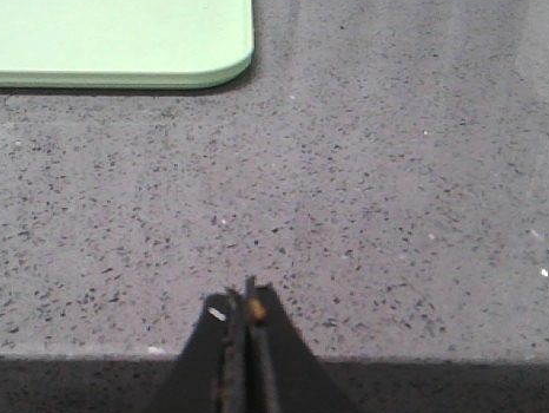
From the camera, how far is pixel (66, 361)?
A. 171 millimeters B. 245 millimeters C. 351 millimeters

A

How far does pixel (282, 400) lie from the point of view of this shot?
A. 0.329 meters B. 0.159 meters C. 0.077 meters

C

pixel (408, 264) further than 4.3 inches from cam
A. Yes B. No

A

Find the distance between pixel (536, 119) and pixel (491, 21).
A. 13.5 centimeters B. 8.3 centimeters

A

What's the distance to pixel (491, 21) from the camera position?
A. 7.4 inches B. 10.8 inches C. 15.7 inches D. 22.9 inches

C

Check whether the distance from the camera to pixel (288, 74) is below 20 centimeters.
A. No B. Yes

A

